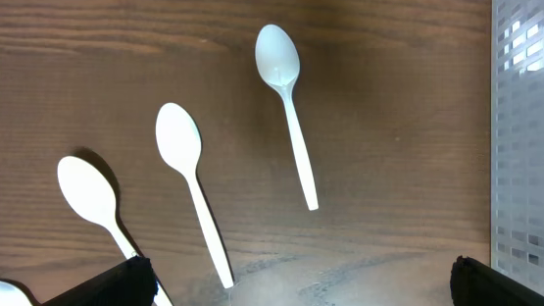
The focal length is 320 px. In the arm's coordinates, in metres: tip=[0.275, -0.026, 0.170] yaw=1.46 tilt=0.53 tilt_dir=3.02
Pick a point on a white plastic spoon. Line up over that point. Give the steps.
White plastic spoon: pixel (85, 186)
Going straight down, the gripper lands at: (295, 218)
Error right in the picture: about -0.180 m
Error up in the picture: about 0.026 m
Picture right, in the arm's axes = (cos(yaw), sin(yaw)) = (cos(1.46), sin(1.46)) = (0.111, 0.994)
Picture up, in the arm's axes = (-sin(yaw), cos(yaw)) = (-0.994, 0.111)
Move = error right * picture right + error up * picture up = -0.180 * (0.111, 0.994) + 0.026 * (-0.994, 0.111) = (-0.046, -0.176) m
Goal = tip + move = (0.275, -0.026) + (-0.046, -0.176) = (0.229, -0.202) m
Distance to move = sqrt((-0.046)^2 + (-0.176)^2) = 0.182 m
Lined up before the move (within 0.02 m)? 0.182 >= 0.02, so no
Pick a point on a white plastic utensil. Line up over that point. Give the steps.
White plastic utensil: pixel (274, 49)
Going straight down, the gripper lands at: (295, 218)
Error right in the picture: about -0.020 m
Error up in the picture: about 0.148 m
Picture right, in the arm's axes = (cos(yaw), sin(yaw)) = (cos(1.46), sin(1.46)) = (0.111, 0.994)
Picture up, in the arm's axes = (-sin(yaw), cos(yaw)) = (-0.994, 0.111)
Move = error right * picture right + error up * picture up = -0.020 * (0.111, 0.994) + 0.148 * (-0.994, 0.111) = (-0.149, -0.003) m
Goal = tip + move = (0.275, -0.026) + (-0.149, -0.003) = (0.126, -0.029) m
Distance to move = sqrt((-0.149)^2 + (-0.003)^2) = 0.149 m
Lined up before the move (within 0.02 m)? 0.149 >= 0.02, so no
